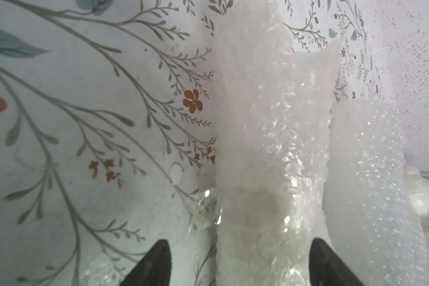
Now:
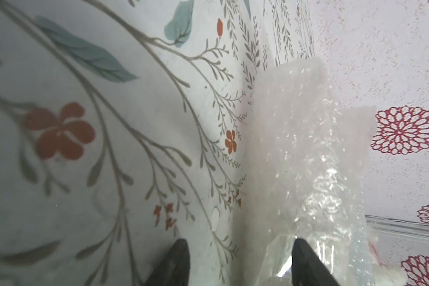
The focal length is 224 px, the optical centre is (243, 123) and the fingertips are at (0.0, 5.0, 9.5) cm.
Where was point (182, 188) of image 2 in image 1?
[124, 146]
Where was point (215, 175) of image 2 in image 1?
[171, 134]
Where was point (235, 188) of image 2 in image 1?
[204, 146]
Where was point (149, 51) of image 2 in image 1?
[58, 25]
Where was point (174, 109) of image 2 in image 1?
[101, 75]
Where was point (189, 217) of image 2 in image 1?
[138, 171]
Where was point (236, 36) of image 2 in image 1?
out of view
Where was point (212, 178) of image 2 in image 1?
[166, 137]
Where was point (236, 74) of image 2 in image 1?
[194, 31]
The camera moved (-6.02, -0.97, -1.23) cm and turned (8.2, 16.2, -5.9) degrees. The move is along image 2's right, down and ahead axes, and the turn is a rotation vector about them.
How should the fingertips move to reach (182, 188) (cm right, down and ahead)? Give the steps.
Same point in image 1: (124, 146)
Lens distortion: small
Without the rotation = (124, 146) rotated by (-8.2, -16.2, 5.9) degrees = (16, 169)
Shift in x = 16 − 182 = -166 px
Pixels from centre = 16 − 243 = -227 px
Depth = (focal length × move right − pixels from centre × move ahead) / shift = (224 × (-6.02) − (-227) × (-1.23)) / (-166) = (-1348.48 − 279.21) / (-166) = -1627.69 / (-166) = 9.8 cm
Right of the camera ≈ -2.7 cm
Down from the camera ≈ 2.7 cm
From the fingertips = (right, down, depth) − fingertips = (-2.7, 2.7, 9.8) − (0.0, 5.0, 9.5) = (-2.7, -2.3, 0.3) cm
Between the fingers? no
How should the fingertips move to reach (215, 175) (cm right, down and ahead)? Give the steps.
Same point in image 1: (171, 134)
Lens distortion: small
Without the rotation = (171, 134) rotated by (-8.2, -16.2, 5.9) degrees = (87, 158)
Shift in x = 87 − 215 = -128 px
Pixels from centre = 87 − 243 = -156 px
Depth = (focal length × move right − pixels from centre × move ahead) / shift = (224 × (-6.02) − (-156) × (-1.23)) / (-128) = (-1348.48 − 191.88) / (-128) = -1540.36 / (-128) = 12.0 cm
Right of the camera ≈ -1.5 cm
Down from the camera ≈ 2.6 cm
From the fingertips = (right, down, depth) − fingertips = (-1.5, 2.6, 12.0) − (0.0, 5.0, 9.5) = (-1.5, -2.4, 2.5) cm
Between the fingers? no
